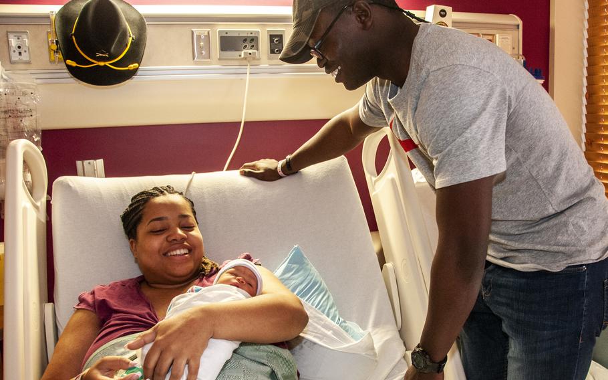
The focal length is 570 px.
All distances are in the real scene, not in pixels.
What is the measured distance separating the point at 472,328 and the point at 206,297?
78cm

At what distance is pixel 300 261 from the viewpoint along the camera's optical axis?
201cm

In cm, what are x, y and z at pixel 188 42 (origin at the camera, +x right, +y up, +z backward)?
(-49, 62, -239)

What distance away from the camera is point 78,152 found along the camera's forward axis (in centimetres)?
244

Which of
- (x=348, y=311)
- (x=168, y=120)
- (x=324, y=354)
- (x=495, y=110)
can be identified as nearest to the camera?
(x=495, y=110)

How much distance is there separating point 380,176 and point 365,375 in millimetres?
782

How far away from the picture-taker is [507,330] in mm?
1479

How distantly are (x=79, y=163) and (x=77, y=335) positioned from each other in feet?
2.83

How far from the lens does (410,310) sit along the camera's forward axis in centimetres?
198

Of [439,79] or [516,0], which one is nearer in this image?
[439,79]

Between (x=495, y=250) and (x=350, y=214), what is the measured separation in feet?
2.60

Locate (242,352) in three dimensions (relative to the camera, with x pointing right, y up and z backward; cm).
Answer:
(-16, -42, -148)

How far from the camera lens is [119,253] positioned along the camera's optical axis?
195cm

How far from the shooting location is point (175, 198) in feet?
6.22

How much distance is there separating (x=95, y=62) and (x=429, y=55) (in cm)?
139

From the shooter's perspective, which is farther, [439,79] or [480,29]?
[480,29]

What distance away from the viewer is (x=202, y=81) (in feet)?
8.00

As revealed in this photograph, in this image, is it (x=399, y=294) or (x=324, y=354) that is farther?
(x=399, y=294)

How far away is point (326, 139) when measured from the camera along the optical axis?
6.53 ft

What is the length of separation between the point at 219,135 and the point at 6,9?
98cm

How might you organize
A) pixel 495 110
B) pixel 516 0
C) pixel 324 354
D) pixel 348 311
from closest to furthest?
pixel 495 110, pixel 324 354, pixel 348 311, pixel 516 0

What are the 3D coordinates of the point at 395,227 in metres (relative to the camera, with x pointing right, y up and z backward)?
(0.34, -0.14, -2.07)

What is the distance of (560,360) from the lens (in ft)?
4.49
